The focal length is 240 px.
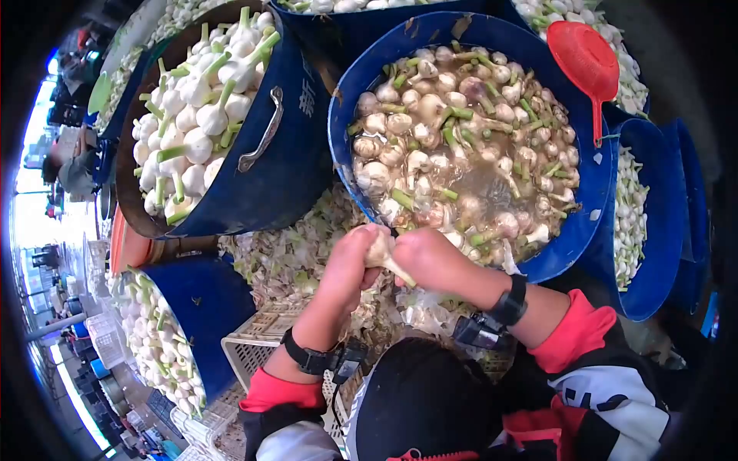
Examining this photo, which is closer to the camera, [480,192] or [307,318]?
[307,318]

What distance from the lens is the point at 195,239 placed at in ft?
2.709

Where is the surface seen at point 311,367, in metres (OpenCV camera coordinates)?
(-0.068, 0.160, 0.246)

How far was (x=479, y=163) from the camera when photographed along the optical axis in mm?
440

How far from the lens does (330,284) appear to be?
0.835 feet

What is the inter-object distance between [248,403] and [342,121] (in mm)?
490

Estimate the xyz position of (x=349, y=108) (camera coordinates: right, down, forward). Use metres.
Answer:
(-0.038, -0.257, 0.436)

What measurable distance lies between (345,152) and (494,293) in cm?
36.5

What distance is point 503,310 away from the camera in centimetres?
21.8

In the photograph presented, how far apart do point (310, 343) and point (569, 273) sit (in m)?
0.556

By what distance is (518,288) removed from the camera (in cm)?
21.5

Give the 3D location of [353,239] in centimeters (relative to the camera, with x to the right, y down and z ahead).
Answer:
(-1.6, 0.6, 25.5)

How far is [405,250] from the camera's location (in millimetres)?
270

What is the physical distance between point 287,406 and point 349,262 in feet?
0.626

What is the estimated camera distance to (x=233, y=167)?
0.286 m

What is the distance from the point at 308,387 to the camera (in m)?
0.239

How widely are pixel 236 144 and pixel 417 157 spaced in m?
0.319

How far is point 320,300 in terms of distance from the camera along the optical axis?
0.253 metres

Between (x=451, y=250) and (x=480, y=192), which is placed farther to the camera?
(x=480, y=192)

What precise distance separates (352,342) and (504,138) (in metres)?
0.502
